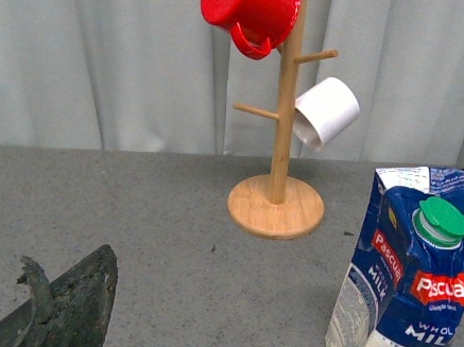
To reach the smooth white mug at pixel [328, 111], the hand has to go right.
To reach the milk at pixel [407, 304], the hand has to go right.
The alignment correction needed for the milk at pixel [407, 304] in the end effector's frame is 9.0 cm to the right and 12.9 cm down.
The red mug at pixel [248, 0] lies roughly 32.6 cm from the fingertips.
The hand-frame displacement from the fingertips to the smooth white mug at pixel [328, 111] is 8.3 cm to the right, 10.6 cm down and 39.4 cm forward.
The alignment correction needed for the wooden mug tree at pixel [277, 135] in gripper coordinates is 2.4 cm to the right and 13.7 cm down.
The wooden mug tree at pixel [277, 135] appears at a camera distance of 51.4 cm.
